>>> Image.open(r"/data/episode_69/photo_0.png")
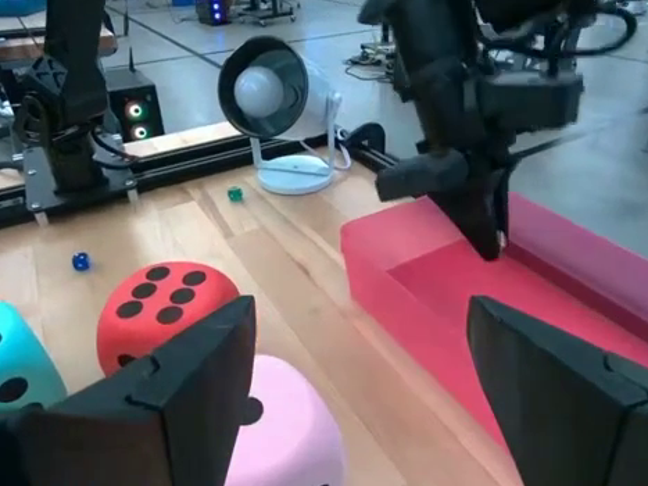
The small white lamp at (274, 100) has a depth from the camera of 51 centimeters.
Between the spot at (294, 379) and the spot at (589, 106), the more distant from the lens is the spot at (589, 106).
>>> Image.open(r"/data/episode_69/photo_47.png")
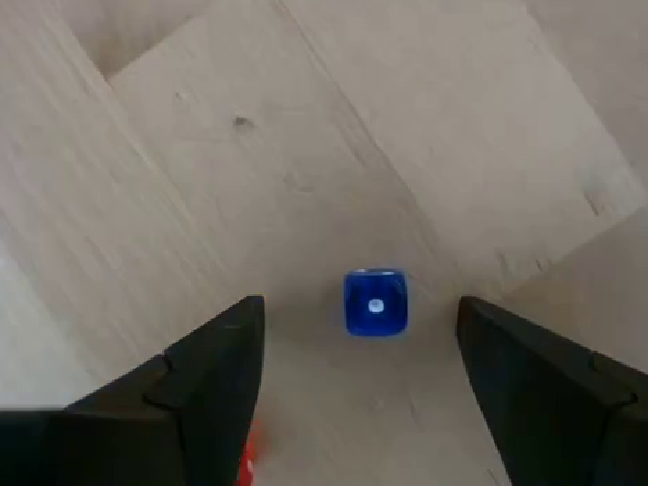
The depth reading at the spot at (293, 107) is 11 centimeters.
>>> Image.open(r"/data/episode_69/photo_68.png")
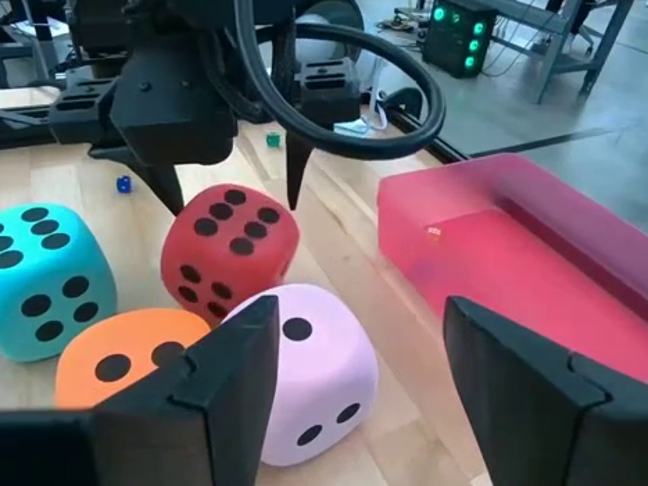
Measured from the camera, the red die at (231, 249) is 31 centimeters away.
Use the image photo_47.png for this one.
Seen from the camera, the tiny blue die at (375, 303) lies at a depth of 10 centimeters.
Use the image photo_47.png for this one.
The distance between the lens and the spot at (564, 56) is 10 centimeters.
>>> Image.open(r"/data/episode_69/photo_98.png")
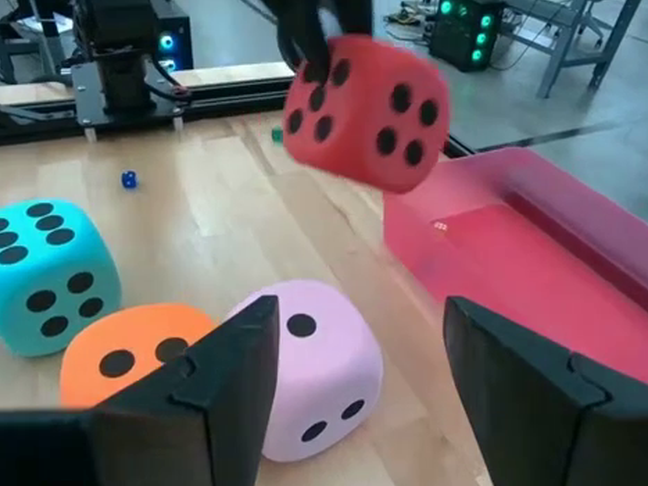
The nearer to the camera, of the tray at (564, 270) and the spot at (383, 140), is the spot at (383, 140).
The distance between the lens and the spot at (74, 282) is 30 centimeters.
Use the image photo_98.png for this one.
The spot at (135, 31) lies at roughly 51 centimeters from the camera.
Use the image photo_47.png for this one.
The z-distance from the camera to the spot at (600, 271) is 10 centimeters.
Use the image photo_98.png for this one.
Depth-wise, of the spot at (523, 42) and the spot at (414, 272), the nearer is the spot at (414, 272).
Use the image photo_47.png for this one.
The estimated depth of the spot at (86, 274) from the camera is 11 centimeters.
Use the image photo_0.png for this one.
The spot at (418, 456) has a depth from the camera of 29 centimeters.
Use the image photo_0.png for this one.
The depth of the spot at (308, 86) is 49 centimeters.
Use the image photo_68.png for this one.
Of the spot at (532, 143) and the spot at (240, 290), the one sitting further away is the spot at (532, 143).
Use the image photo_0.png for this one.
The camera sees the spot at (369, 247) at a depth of 43 centimeters.
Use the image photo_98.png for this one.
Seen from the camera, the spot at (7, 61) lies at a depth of 252 centimeters.
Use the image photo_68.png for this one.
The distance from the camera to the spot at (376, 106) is 67 centimeters.
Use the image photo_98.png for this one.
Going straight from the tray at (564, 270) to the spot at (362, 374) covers 29 centimeters.
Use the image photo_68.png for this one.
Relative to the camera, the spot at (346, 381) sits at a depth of 24 centimeters.
